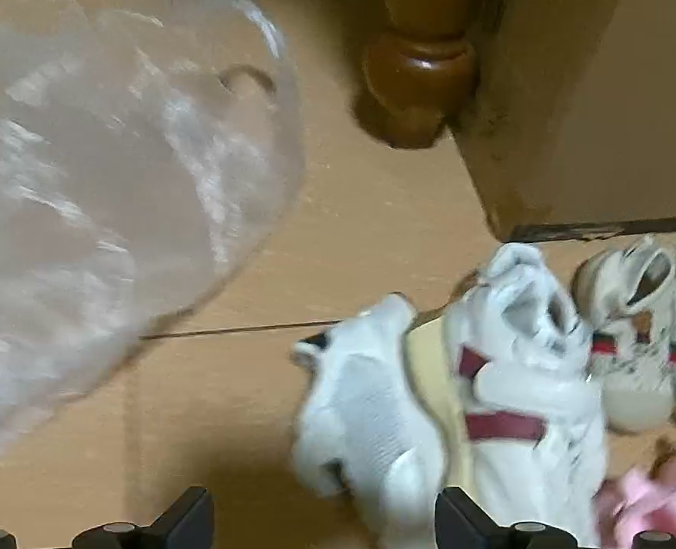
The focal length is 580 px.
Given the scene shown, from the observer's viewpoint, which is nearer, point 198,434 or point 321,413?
point 321,413

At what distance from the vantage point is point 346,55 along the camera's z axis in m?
0.513

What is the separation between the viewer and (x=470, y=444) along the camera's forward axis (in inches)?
9.42

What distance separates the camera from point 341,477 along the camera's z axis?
283 millimetres

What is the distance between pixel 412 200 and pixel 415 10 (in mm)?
144

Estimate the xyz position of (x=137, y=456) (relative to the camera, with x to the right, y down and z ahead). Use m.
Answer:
(-0.121, 0.106, 0.318)

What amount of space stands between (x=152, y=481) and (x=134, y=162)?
18.9cm

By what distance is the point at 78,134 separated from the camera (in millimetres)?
303

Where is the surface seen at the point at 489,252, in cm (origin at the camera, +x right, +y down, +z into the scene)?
(11.0, -1.8, 41.0)

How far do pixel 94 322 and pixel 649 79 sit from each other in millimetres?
346

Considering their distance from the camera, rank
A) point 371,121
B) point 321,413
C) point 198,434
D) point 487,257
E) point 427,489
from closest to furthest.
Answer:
point 427,489, point 321,413, point 198,434, point 487,257, point 371,121

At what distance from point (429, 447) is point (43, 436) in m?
0.237

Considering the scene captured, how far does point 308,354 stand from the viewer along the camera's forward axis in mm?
334

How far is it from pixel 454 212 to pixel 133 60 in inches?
9.84

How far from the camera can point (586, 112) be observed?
300 mm

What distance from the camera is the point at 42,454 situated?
312mm

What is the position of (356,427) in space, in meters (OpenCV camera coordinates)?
(0.009, 0.076, 0.278)

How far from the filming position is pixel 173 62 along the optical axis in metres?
0.334

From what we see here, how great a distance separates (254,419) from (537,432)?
0.175 metres

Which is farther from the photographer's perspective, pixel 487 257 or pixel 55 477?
pixel 487 257

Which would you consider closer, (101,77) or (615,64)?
(615,64)

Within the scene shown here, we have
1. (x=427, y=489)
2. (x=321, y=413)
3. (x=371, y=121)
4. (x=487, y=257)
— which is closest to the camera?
(x=427, y=489)

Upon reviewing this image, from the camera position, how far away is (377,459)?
10.52 inches
